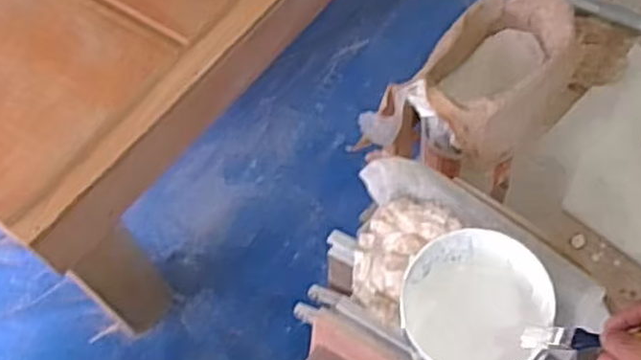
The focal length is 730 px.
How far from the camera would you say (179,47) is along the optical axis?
1427 millimetres

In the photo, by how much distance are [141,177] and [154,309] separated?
509 millimetres

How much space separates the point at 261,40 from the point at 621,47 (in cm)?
74.5

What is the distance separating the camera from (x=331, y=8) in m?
2.160

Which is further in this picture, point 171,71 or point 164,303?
point 164,303

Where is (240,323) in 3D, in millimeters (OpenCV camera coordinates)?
(-198, 354, 1830)

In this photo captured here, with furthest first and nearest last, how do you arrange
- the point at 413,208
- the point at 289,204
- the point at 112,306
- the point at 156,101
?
the point at 289,204 > the point at 112,306 > the point at 156,101 > the point at 413,208

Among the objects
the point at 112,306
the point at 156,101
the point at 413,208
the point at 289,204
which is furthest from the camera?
the point at 289,204

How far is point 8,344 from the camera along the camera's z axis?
186.4cm

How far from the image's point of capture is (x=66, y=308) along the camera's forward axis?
1.849 m

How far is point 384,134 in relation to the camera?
3.910 ft

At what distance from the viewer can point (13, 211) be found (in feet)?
4.242

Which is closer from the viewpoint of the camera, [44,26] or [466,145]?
[466,145]

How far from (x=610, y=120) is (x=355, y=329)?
0.712 meters

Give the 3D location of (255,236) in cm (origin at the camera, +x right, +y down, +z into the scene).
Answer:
(-16.9, 14.9, 192.9)

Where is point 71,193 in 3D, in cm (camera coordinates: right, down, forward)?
(-43.4, 2.4, 130.0)

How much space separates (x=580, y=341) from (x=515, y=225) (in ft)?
1.093

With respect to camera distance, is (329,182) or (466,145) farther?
(329,182)

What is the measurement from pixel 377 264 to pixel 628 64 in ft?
2.508

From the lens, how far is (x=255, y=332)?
71.60 inches

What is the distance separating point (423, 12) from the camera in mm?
2293

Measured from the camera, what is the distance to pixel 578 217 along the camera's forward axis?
1.303m

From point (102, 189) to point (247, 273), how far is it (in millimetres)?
601
